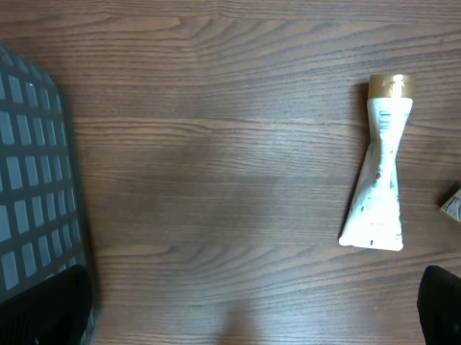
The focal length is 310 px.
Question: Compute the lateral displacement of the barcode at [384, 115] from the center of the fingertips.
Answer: Around 14.6 centimetres to the right.

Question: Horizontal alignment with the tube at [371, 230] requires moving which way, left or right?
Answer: Right, I think.

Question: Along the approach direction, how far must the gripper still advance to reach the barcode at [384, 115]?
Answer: Something like 26.0 centimetres.

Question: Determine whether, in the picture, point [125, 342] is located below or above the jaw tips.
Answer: Point [125, 342] appears below the jaw tips in the picture.

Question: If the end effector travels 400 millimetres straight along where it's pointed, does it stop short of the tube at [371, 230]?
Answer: No

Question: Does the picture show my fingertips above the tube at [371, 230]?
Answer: No.

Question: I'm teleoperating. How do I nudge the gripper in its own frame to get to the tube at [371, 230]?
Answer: The gripper should go 14.7 centimetres to the right, 15.6 centimetres down and 23.8 centimetres forward.

